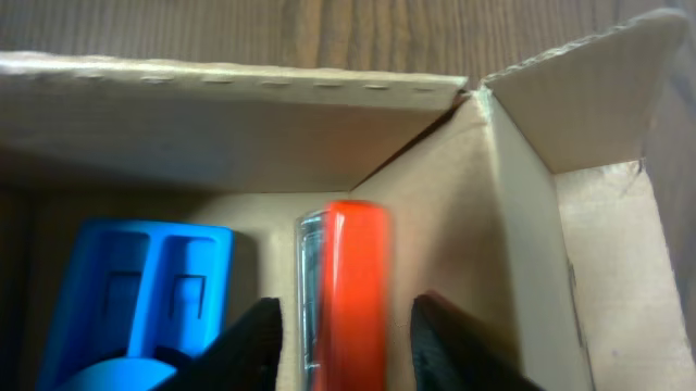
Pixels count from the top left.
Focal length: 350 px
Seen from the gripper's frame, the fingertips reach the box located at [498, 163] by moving 3.3 cm to the right, 4.6 cm up and 0.0 cm forward.
